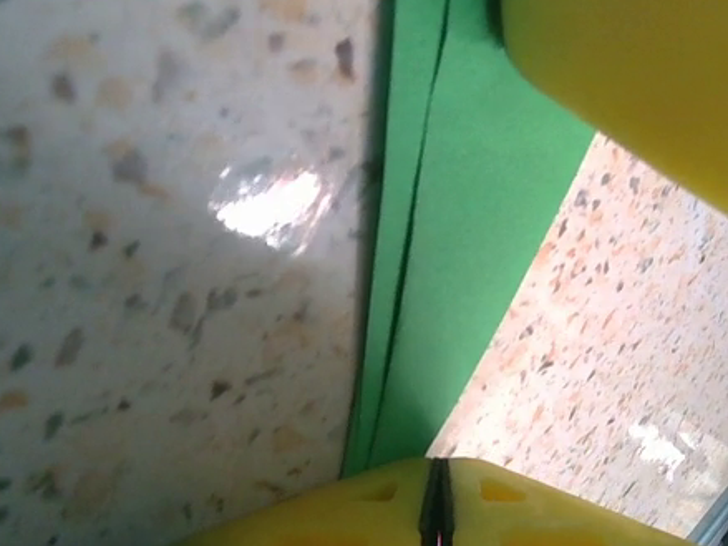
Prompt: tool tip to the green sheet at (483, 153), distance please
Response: ~2.0 in

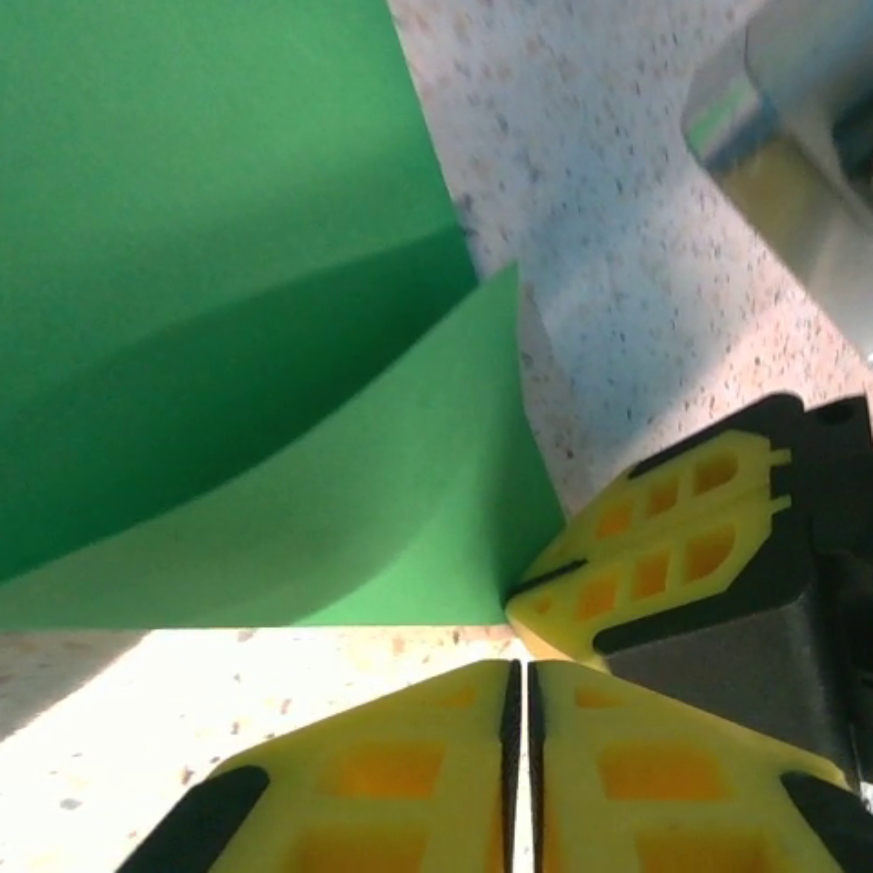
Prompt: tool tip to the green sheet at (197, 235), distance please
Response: ~3.0 in

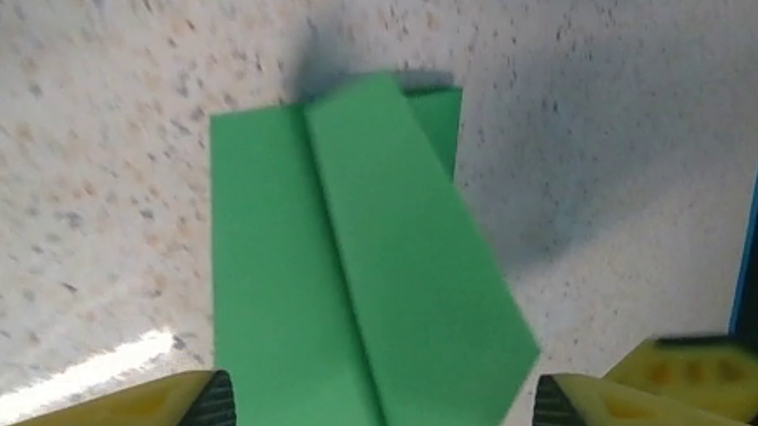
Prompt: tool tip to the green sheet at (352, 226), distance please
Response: ~4.1 in

